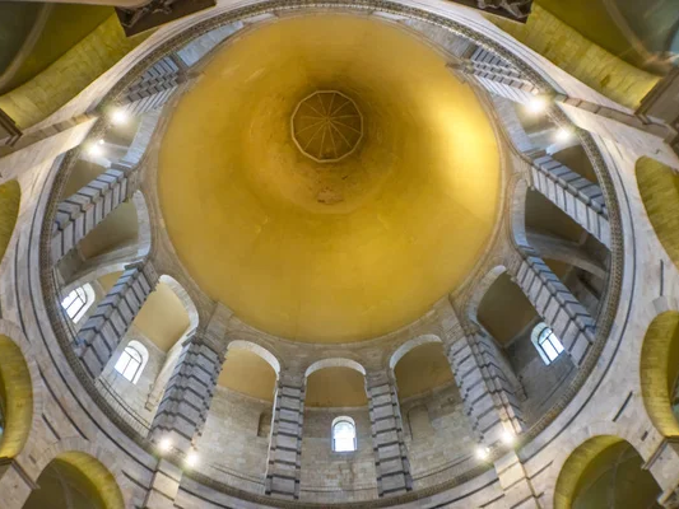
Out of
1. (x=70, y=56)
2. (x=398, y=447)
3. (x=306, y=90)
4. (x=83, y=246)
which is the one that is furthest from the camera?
(x=306, y=90)

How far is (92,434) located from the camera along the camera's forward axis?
37.6 ft

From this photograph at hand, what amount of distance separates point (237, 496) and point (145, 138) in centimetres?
1086

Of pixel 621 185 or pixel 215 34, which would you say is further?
pixel 215 34

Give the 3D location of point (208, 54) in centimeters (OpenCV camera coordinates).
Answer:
(-403, -615, 1733)

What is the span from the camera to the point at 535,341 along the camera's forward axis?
19.6m

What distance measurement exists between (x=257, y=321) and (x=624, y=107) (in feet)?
46.7

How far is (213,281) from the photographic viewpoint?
63.7 feet

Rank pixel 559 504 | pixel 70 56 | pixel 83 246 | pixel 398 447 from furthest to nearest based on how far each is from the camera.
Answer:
pixel 83 246
pixel 398 447
pixel 559 504
pixel 70 56

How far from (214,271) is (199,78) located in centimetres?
642

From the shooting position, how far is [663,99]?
7132mm

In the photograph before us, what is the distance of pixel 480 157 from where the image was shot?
19.1 metres

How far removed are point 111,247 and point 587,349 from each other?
15.1 metres

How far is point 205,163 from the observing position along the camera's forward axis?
2003cm

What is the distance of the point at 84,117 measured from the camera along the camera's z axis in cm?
915

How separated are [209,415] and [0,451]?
33.8 feet

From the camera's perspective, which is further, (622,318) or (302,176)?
(302,176)

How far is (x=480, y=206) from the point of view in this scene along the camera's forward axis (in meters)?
19.4

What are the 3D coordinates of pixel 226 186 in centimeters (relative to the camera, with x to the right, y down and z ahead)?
(-418, -251, 2083)

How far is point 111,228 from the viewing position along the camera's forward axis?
19258 mm

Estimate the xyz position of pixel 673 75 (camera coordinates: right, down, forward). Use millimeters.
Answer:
(4098, -2199, 7080)

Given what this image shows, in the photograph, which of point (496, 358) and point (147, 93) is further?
point (496, 358)

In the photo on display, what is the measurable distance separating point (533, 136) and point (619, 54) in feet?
32.7
